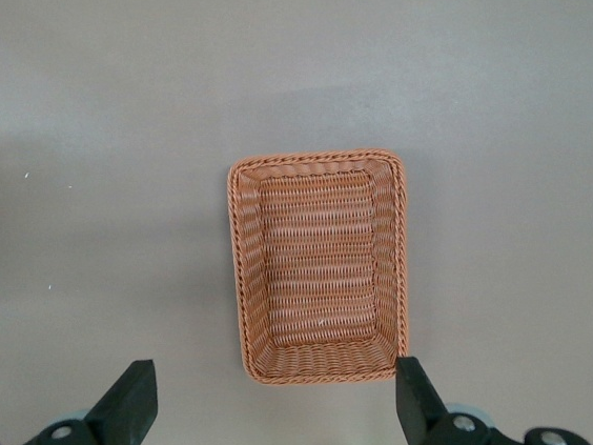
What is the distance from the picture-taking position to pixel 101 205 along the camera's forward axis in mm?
640

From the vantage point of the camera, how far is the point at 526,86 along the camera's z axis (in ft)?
1.88

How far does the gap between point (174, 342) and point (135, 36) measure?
1.569 ft

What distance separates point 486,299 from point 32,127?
29.60 inches

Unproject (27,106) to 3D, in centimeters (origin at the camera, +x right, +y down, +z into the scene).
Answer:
(-41.0, -17.7, 61.9)

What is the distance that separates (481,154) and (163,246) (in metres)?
0.51

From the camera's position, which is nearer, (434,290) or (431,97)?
(431,97)

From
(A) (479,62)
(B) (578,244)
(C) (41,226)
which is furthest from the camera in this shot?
(C) (41,226)

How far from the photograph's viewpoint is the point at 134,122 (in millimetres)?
615

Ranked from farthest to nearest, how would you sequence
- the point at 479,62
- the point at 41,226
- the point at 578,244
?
1. the point at 41,226
2. the point at 578,244
3. the point at 479,62

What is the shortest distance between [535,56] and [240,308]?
0.56m

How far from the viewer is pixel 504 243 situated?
613mm

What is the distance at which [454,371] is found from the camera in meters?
0.65

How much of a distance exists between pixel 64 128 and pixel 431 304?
629 mm

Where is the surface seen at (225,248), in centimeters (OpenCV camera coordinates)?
(-11.1, 4.1, 64.1)

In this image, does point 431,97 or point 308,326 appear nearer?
point 431,97

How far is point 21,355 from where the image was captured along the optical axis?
2.272ft

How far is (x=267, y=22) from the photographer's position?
57.8 cm

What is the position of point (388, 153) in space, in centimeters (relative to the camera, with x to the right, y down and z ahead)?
(12.3, -9.3, 54.2)

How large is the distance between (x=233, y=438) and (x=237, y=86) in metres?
0.58

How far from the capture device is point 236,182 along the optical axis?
1.877 feet

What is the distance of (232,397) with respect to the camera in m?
0.68

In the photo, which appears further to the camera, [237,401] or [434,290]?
[237,401]
